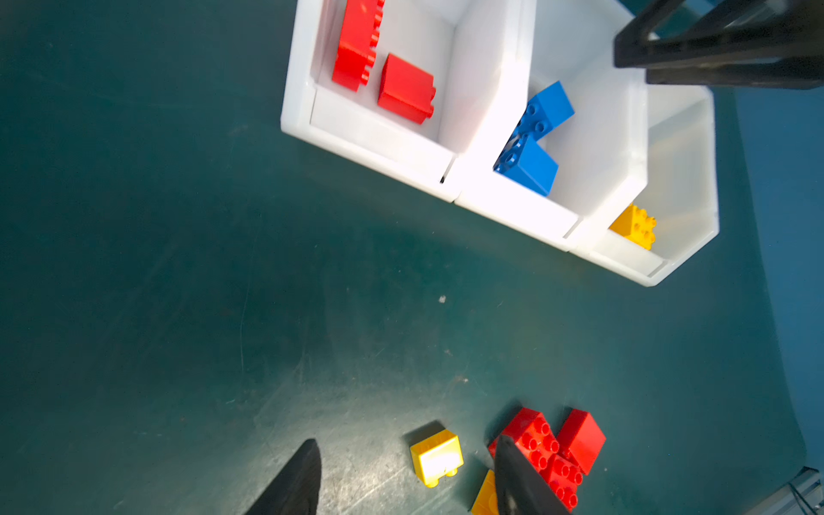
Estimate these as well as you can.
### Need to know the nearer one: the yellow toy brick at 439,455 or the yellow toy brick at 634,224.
yellow toy brick at 439,455

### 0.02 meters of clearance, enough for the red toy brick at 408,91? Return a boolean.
false

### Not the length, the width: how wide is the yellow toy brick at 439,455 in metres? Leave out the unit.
0.033

